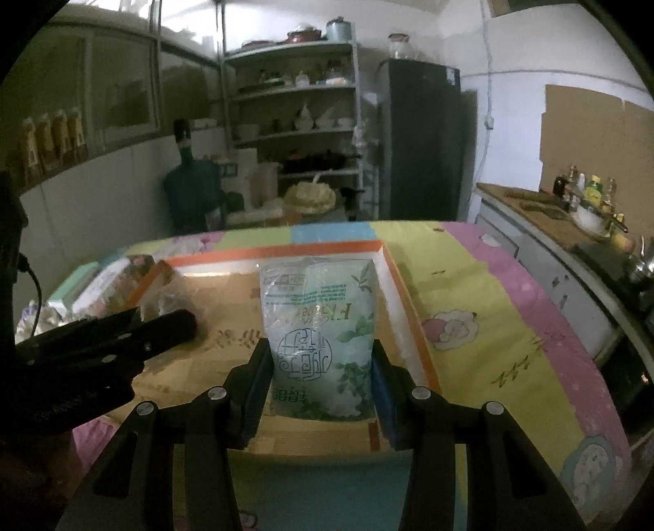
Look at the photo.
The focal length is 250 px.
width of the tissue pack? 4.7 cm
